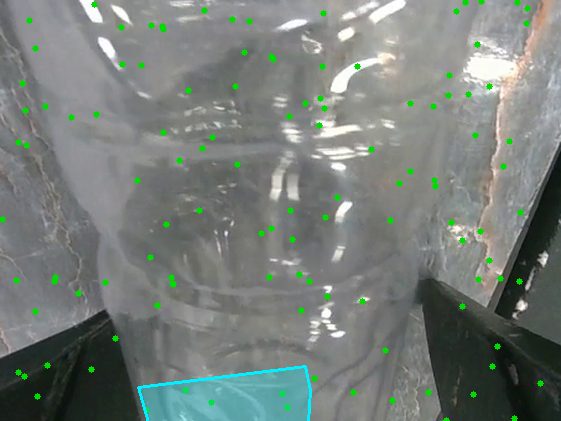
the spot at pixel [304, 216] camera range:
12.5 centimeters.
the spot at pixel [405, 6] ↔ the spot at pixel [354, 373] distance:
11.1 centimeters.
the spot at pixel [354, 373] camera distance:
15.7 centimeters.
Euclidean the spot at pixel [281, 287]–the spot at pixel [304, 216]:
2.4 centimeters.
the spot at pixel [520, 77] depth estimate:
11.2 centimeters.
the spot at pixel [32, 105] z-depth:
11.9 centimeters.
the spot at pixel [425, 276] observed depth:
14.4 centimeters.
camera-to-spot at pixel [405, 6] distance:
10.3 centimeters.
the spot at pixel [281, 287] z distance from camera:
13.6 centimeters.
